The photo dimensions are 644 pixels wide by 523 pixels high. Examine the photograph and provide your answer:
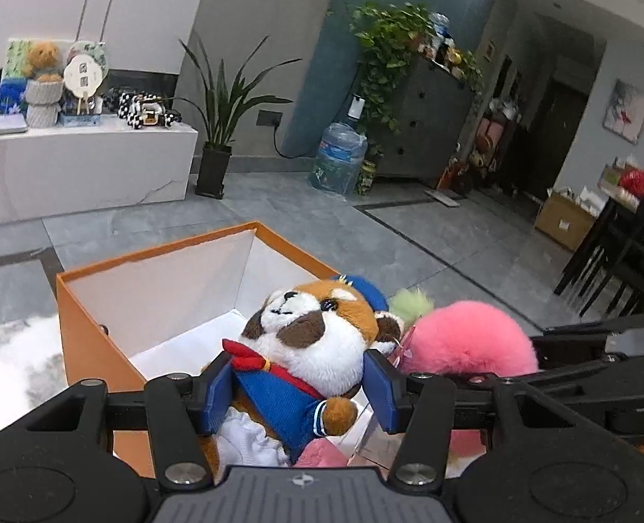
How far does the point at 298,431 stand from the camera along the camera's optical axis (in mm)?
133

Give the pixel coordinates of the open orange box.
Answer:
[100,329]

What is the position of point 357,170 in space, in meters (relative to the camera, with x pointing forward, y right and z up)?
(2.207, 0.206, 0.520)

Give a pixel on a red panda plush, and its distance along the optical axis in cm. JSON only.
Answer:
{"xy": [311, 341], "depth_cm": 14.2}

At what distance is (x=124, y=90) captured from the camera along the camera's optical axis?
1350 millimetres

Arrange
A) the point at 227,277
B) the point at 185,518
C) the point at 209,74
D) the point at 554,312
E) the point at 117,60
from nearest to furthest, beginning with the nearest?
1. the point at 185,518
2. the point at 227,277
3. the point at 117,60
4. the point at 209,74
5. the point at 554,312

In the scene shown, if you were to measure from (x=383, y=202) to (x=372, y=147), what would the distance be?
0.357 m

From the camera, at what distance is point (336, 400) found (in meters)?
0.139

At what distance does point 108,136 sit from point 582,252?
2.784 m

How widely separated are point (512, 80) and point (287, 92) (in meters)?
3.683

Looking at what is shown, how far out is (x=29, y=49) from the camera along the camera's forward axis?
0.921m

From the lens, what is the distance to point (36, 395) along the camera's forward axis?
248 mm

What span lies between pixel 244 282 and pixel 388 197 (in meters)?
2.303

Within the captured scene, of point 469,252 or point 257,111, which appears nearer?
point 257,111

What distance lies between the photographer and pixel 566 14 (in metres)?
2.986

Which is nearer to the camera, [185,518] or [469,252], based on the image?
[185,518]

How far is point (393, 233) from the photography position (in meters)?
2.043

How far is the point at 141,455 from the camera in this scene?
0.215 metres

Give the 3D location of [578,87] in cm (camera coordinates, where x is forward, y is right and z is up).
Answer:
(424.4, 360.0, 241.9)
